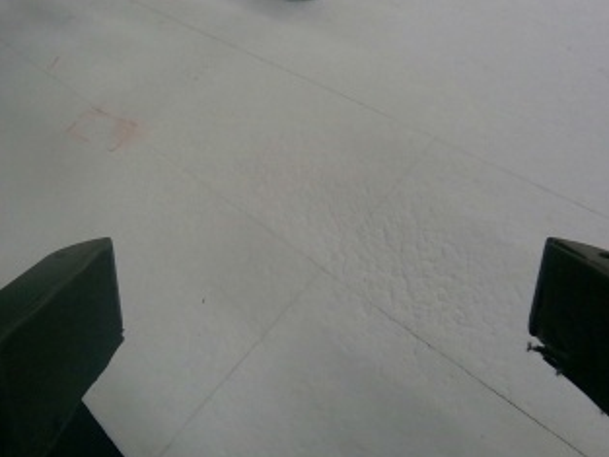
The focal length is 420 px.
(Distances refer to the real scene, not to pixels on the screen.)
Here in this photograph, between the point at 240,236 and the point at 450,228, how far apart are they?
9.8 centimetres

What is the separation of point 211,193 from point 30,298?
160 mm

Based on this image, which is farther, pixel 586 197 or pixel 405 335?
pixel 586 197

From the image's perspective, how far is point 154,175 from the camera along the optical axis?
23.3cm

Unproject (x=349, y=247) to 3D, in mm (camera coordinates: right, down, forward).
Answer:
(20, 9, 196)

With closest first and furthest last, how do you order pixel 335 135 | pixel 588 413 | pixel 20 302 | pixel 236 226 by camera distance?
1. pixel 20 302
2. pixel 588 413
3. pixel 236 226
4. pixel 335 135

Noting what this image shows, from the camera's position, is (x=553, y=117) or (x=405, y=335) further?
(x=553, y=117)

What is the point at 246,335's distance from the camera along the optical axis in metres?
0.181

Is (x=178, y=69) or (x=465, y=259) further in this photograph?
(x=178, y=69)

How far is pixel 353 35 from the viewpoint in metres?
0.272

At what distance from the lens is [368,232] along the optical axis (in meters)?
0.199

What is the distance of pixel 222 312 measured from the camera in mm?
187

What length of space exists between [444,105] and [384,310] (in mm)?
121

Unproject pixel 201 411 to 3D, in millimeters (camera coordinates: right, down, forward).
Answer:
(-41, 73, 167)

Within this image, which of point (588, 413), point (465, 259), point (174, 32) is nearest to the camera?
point (588, 413)

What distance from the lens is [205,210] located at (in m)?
0.216

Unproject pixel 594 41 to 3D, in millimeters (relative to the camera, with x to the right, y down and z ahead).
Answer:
(161, -104, 242)

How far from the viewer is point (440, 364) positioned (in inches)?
6.52

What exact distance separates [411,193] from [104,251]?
0.156 m

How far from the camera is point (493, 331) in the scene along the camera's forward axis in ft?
0.557

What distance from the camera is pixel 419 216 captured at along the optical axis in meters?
0.199

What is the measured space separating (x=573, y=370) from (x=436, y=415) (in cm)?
8.3

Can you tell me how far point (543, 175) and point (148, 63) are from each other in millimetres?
251
